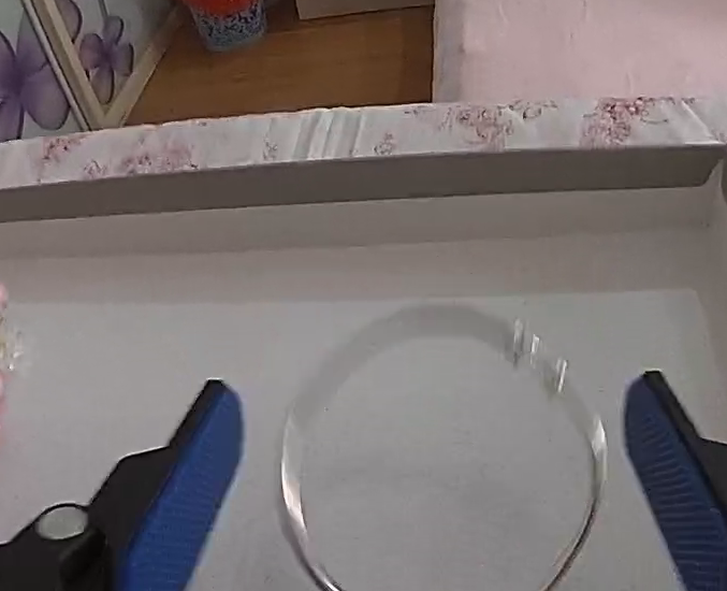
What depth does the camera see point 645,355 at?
Maybe 16.7 cm.
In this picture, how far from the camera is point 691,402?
It's roughly 15.5 cm from the lens.
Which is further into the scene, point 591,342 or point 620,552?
Point 591,342 sits farther back.
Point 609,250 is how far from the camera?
Maybe 18.7 cm.
